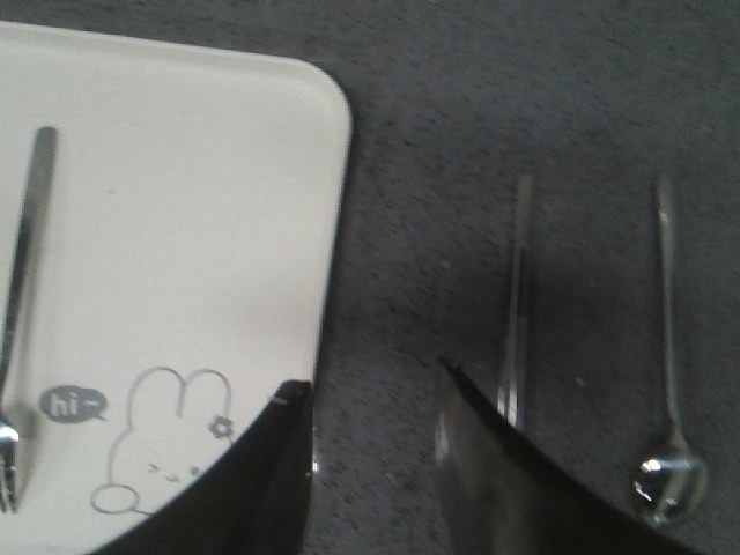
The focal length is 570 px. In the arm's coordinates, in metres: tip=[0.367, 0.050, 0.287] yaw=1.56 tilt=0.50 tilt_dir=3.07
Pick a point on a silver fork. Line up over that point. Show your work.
Silver fork: at (44, 145)
Where the gripper would land: (367, 375)
Offset right in the picture ~ -0.158 m
Offset up in the picture ~ 0.117 m
Picture right, in the arm's axes = (cos(yaw), sin(yaw)) = (cos(1.56), sin(1.56)) = (0.011, 1.000)
Picture up, in the arm's axes = (-sin(yaw), cos(yaw)) = (-1.000, 0.011)
Move = offset right * picture right + offset up * picture up = -0.158 * (0.011, 1.000) + 0.117 * (-1.000, 0.011) = (-0.119, -0.157) m
New position = tip + move = (0.367, 0.050) + (-0.119, -0.157) = (0.248, -0.107) m
Length of the move = sqrt((-0.119)**2 + (-0.157)**2) = 0.197 m
Already lined up (within 0.02 m)? 0.197 >= 0.02, so no
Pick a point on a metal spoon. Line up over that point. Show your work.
Metal spoon: at (668, 482)
Where the gripper would land: (367, 375)
Offset right in the picture ~ 0.152 m
Offset up in the picture ~ -0.055 m
Picture right, in the arm's axes = (cos(yaw), sin(yaw)) = (cos(1.56), sin(1.56)) = (0.011, 1.000)
Picture up, in the arm's axes = (-sin(yaw), cos(yaw)) = (-1.000, 0.011)
Move = offset right * picture right + offset up * picture up = 0.152 * (0.011, 1.000) + (-0.055) * (-1.000, 0.011) = (0.057, 0.151) m
New position = tip + move = (0.367, 0.050) + (0.057, 0.151) = (0.424, 0.201) m
Length of the move = sqrt(0.057**2 + 0.151**2) = 0.161 m
Already lined up (within 0.02 m)? 0.161 >= 0.02, so no
